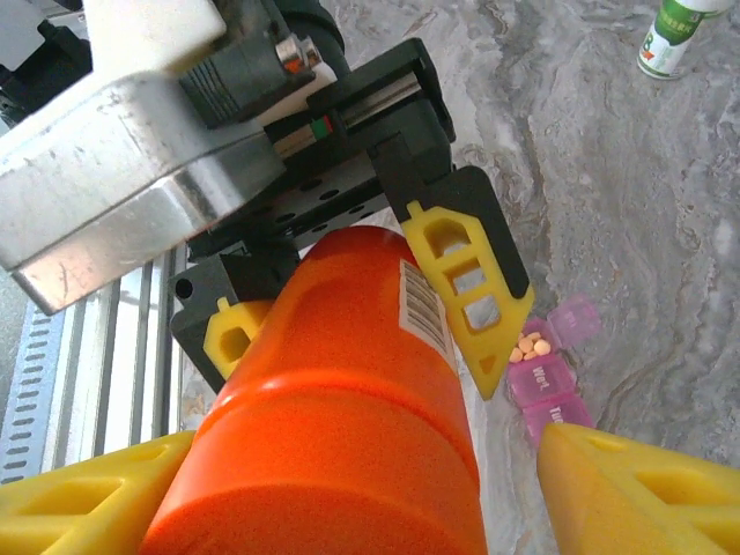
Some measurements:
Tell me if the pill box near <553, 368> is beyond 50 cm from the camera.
no
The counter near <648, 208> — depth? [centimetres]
37.7 cm
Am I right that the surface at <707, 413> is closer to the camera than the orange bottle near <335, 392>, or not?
no
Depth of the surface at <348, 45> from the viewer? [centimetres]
50.2 cm
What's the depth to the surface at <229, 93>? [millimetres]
66 mm
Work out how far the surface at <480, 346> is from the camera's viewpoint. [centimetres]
12.8 cm
